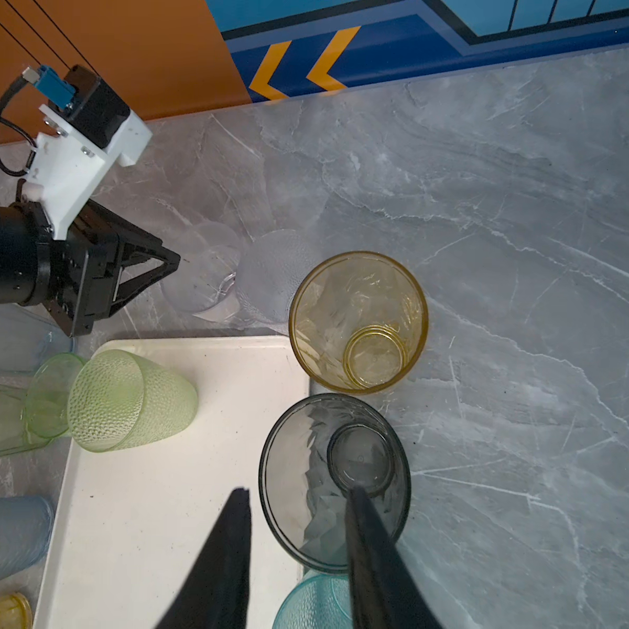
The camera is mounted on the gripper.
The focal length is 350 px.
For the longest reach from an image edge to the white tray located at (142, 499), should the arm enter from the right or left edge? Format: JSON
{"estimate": "right"}

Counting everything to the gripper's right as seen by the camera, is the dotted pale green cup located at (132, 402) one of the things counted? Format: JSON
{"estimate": "no"}

